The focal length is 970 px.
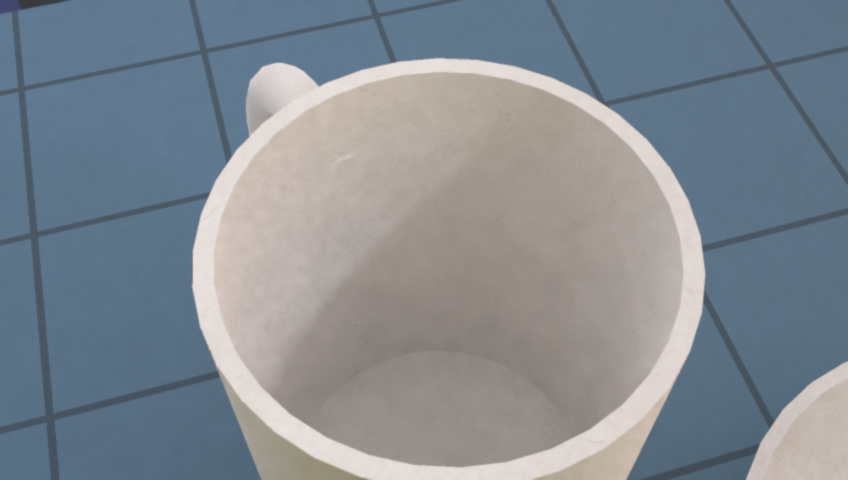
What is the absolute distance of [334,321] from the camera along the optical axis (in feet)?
0.689

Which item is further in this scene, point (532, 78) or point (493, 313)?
point (493, 313)

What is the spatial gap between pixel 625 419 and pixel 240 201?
6.6cm

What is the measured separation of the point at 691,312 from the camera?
0.439ft

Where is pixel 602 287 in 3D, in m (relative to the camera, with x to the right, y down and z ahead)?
(0.033, 0.009, 0.180)

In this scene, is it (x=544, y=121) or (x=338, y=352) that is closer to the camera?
(x=544, y=121)

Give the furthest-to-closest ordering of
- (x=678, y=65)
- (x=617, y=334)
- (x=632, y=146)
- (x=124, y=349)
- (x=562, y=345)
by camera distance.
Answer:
(x=678, y=65) → (x=124, y=349) → (x=562, y=345) → (x=617, y=334) → (x=632, y=146)

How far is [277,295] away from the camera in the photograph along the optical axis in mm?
179

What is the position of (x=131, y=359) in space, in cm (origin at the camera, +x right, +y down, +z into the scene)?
(-7.4, 3.0, 24.4)

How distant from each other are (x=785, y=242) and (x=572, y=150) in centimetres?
12.5

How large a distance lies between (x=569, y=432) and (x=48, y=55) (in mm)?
197

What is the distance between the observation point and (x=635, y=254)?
0.531 ft

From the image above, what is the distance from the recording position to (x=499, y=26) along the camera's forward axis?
0.310 m

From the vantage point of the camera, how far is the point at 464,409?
0.762 ft

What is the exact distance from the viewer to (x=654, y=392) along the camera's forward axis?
0.127 metres

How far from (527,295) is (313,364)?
0.162 feet

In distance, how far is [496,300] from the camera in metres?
0.215

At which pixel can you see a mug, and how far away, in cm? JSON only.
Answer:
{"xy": [444, 277], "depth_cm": 21.2}
